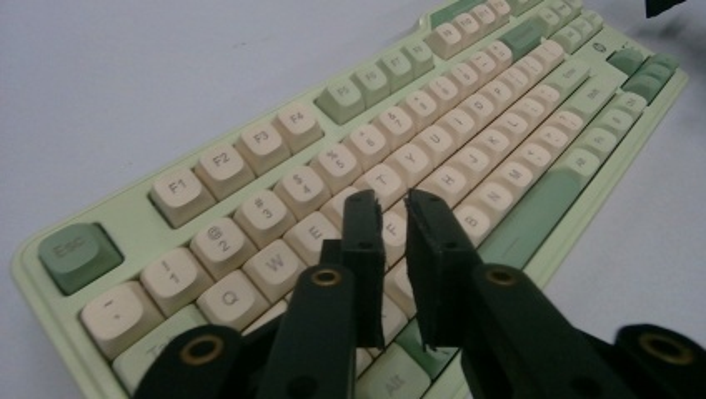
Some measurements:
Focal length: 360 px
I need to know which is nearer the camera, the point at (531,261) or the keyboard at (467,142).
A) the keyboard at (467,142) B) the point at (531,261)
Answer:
B
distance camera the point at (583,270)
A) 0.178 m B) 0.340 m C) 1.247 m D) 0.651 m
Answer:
A
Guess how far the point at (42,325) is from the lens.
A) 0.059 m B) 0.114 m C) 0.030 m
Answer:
B
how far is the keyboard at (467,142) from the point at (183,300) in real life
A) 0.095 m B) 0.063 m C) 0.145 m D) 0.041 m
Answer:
C
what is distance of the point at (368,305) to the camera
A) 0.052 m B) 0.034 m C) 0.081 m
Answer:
C
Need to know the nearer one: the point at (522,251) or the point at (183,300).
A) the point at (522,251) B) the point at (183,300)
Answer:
B
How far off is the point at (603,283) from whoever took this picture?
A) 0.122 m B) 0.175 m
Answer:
B
